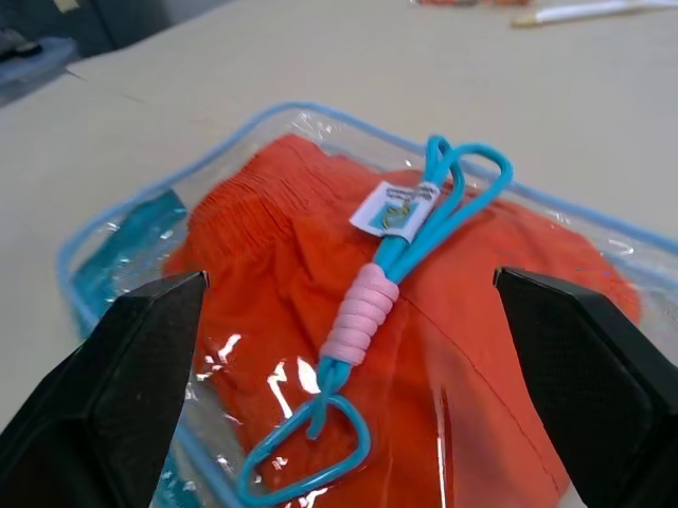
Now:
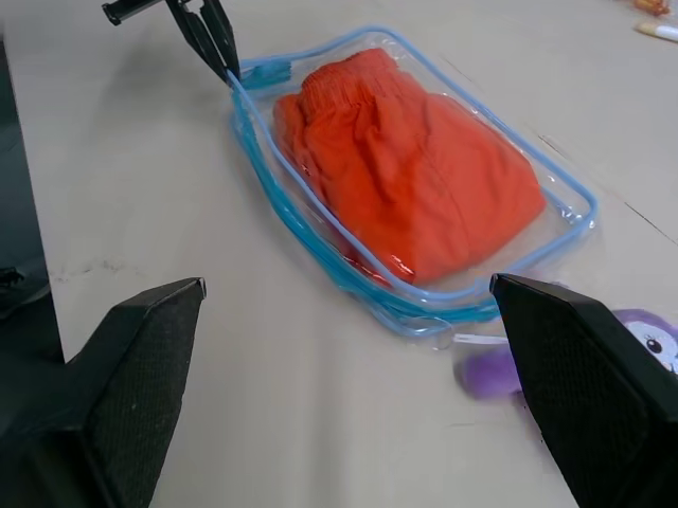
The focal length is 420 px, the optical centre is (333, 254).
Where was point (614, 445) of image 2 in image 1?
on the gripper
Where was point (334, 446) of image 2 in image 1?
out of view
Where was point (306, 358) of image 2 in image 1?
out of view
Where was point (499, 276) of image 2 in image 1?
on the gripper
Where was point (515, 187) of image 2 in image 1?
hidden
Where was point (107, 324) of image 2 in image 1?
on the gripper
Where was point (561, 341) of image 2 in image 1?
on the gripper
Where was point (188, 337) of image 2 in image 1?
on the gripper
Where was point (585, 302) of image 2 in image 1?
on the gripper
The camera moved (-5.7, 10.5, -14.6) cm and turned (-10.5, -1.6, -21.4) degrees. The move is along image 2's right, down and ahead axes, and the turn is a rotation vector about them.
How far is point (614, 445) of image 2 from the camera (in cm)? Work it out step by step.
In image 1: it moves with the camera, so can't triangulate
Depth ≈ 6.1 cm
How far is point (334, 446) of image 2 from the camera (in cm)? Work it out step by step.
In image 1: out of view, so can't triangulate
Depth ≈ 22.0 cm
